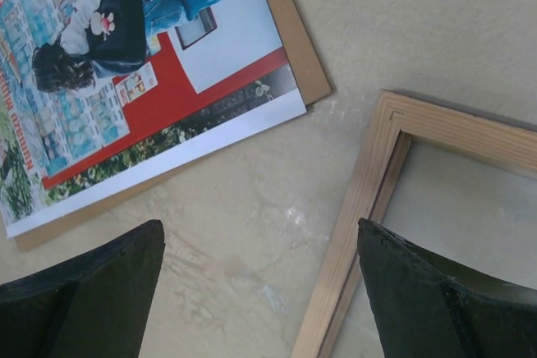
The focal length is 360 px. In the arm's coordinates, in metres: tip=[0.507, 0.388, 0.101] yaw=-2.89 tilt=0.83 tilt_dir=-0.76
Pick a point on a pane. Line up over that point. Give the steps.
Pane: pixel (511, 226)
Spot straight below the gripper: (321, 196)
Offset right in the picture: about 0.094 m
Offset up in the picture: about -0.004 m
Picture right, in the arm's axes = (cos(yaw), sin(yaw)) = (cos(-2.89), sin(-2.89)) = (-0.969, -0.249)
Picture up, in the arm's axes = (-sin(yaw), cos(yaw)) = (0.249, -0.969)
Move = offset right * picture right + offset up * picture up = 0.094 * (-0.969, -0.249) + (-0.004) * (0.249, -0.969) = (-0.092, -0.020) m
Goal = tip + move = (0.507, 0.388) + (-0.092, -0.020) = (0.415, 0.368) m
Distance to move = sqrt((-0.092)^2 + (-0.020)^2) = 0.094 m
Already lined up (within 0.02 m)? 0.094 >= 0.02, so no
